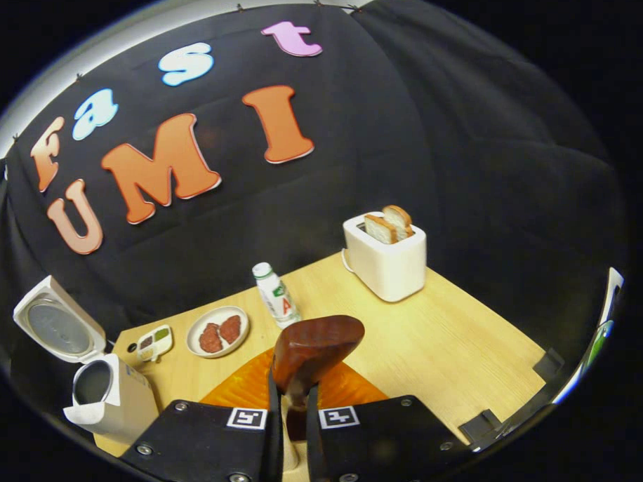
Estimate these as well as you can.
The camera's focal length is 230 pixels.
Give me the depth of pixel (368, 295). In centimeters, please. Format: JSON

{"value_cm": 54.2}

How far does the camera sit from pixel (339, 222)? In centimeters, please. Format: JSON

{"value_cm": 82.5}

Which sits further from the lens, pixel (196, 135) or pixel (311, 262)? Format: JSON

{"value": "pixel (311, 262)"}

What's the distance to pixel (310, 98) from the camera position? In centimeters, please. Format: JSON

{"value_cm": 62.6}

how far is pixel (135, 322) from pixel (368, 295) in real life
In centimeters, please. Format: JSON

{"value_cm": 101.4}

